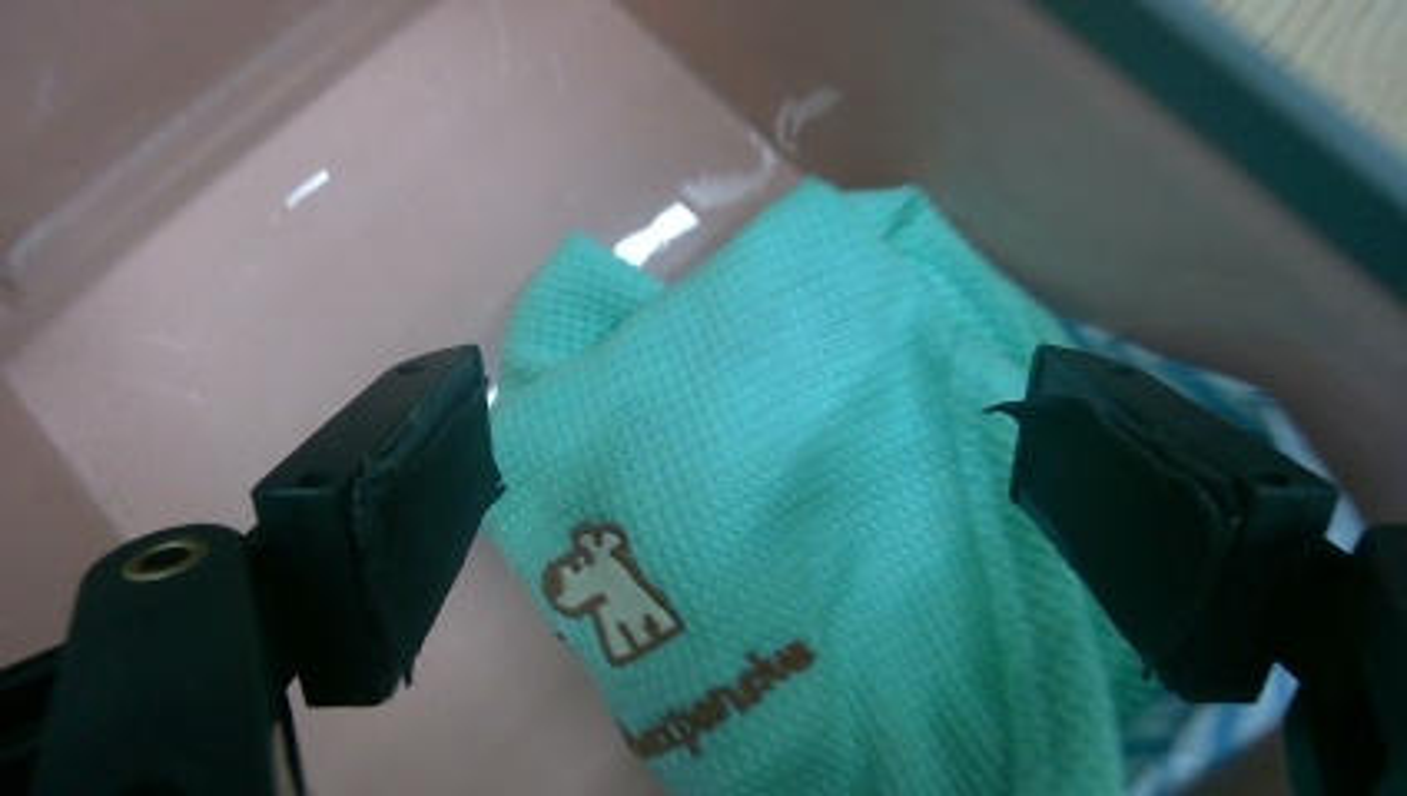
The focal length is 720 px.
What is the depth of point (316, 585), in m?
0.070
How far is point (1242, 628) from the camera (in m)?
0.070
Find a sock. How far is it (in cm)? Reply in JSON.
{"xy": [781, 449], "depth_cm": 12.5}
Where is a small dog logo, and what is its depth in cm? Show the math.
Pixel: (622, 595)
Opposite edges: (571, 543), (643, 655)
Apparent size = √((643 - 571)² + (655 - 543)²) = 133 px
Actual size ≈ 2.2 cm
Distance = focal length × actual size / apparent size = 720 × 2.2 / 133 = 11.9 cm
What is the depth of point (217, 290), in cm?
17.9
